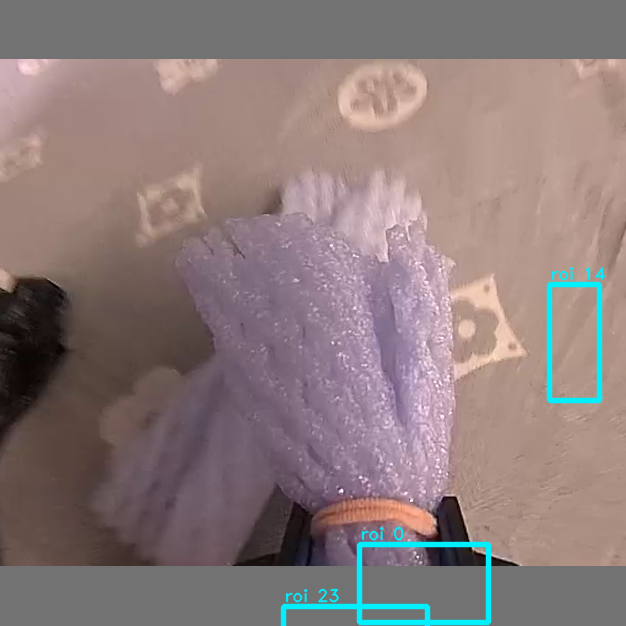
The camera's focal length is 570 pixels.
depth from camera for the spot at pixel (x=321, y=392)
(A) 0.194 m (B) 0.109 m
B
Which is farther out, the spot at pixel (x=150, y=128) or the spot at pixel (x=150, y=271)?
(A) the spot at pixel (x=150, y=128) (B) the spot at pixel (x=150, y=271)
A
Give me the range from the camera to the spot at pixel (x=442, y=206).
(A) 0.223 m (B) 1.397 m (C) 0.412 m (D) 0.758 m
A
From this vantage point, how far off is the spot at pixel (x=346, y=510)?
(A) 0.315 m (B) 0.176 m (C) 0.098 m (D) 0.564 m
C
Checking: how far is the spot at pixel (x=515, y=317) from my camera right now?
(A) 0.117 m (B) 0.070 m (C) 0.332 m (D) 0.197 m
D
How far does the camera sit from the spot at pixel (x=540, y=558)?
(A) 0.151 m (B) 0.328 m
A
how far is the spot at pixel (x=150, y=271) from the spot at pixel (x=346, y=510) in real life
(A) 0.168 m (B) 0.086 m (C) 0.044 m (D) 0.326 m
A
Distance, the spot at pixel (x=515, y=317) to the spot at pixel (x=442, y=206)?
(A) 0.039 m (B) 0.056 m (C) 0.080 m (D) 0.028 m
B
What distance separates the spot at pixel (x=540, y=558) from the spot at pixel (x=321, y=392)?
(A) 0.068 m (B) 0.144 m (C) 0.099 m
C
